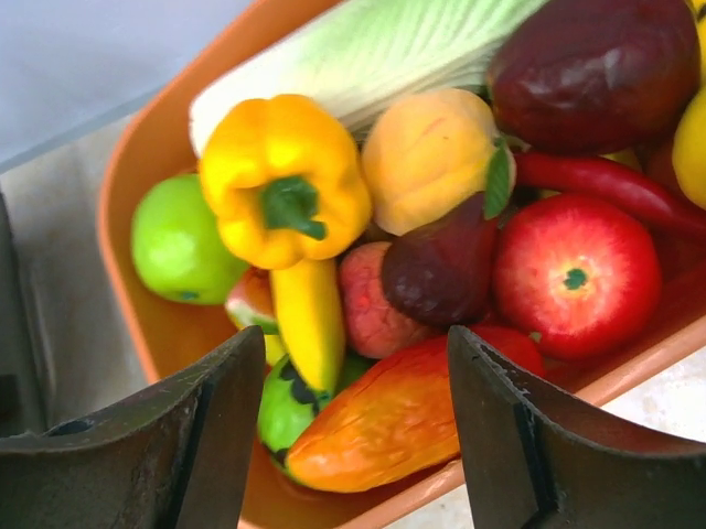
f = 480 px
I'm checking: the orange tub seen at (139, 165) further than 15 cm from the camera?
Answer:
Yep.
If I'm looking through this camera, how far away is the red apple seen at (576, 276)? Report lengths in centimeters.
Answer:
19.0 cm.
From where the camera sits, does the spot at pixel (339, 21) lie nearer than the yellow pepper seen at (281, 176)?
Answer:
Nope.
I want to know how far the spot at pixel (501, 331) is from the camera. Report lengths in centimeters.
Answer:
19.5 cm.
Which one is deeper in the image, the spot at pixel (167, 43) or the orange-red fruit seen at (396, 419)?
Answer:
The spot at pixel (167, 43).
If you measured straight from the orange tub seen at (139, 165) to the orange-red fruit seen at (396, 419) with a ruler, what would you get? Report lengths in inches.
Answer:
9.4 in.
